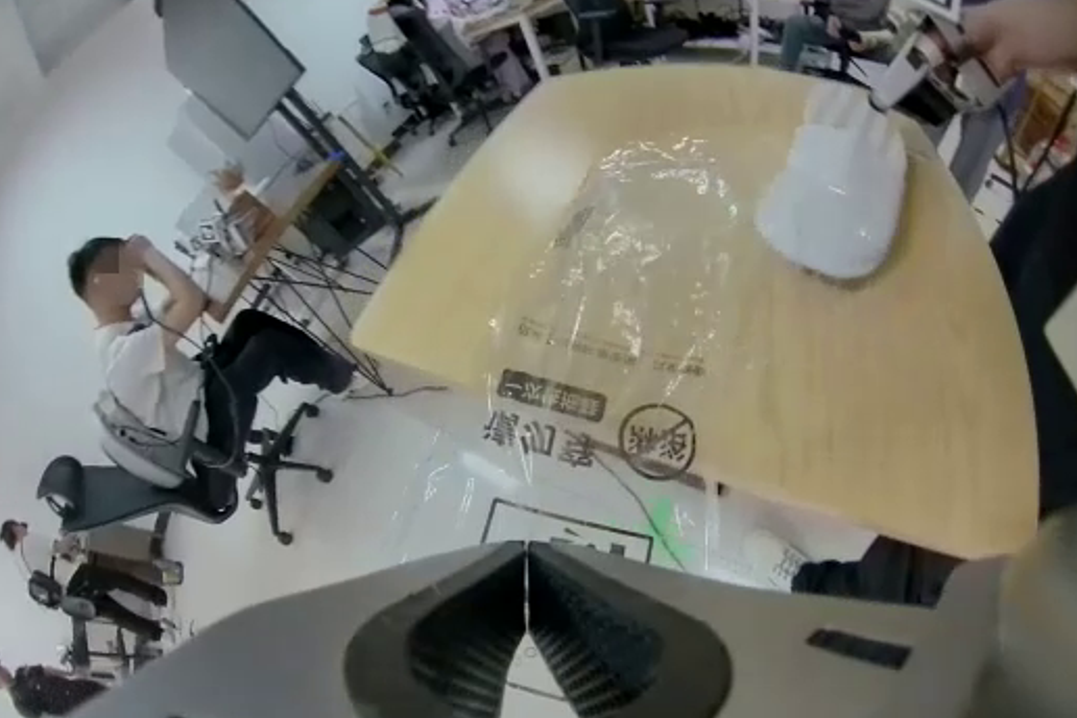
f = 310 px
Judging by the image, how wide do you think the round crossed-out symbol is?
About 5 centimetres.
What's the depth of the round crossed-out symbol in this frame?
About 18 centimetres.
